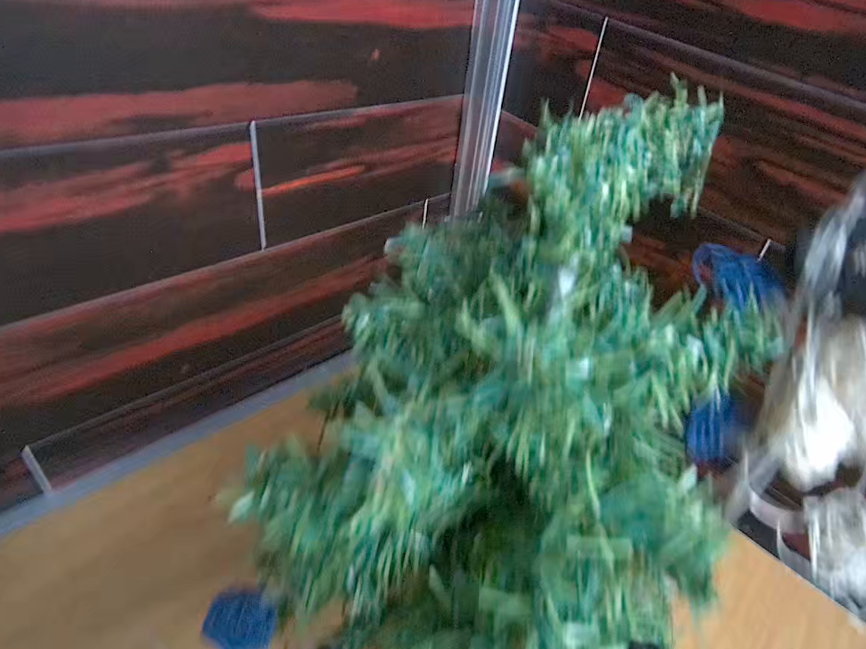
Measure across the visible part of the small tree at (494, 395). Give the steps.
Physical size ~ 15.2 cm
Edge pixels: (348, 305), (725, 537)
Size in pixels = sqrt((725 - 348)**2 + (537 - 305)**2) = 443 px
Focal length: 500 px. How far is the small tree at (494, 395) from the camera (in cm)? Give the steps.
Distance = focal length * physical size / size in pixels = 500 * 15.2 / 443 = 17.2 cm
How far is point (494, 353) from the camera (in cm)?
15.2
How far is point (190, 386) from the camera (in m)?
0.51
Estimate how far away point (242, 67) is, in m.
0.39
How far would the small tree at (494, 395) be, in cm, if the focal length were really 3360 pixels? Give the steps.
Distance = focal length * physical size / size in pixels = 3360 * 15.2 / 443 = 115.3 cm
